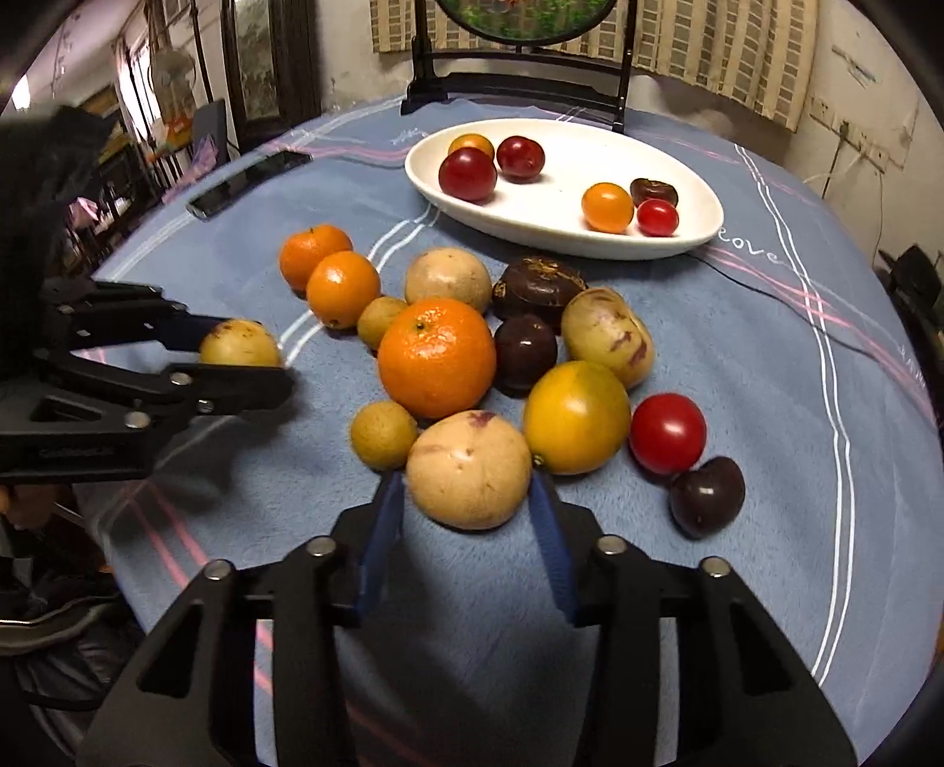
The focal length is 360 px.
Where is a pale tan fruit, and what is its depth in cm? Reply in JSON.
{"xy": [470, 464], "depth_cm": 10.5}
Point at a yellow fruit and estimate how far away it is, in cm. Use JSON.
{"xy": [578, 408], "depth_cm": 11.3}
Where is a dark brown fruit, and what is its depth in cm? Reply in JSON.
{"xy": [525, 344], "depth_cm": 13.9}
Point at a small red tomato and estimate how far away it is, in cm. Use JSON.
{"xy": [666, 429], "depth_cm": 11.3}
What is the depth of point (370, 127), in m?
0.418
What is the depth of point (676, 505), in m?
0.110
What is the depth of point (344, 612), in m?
0.061
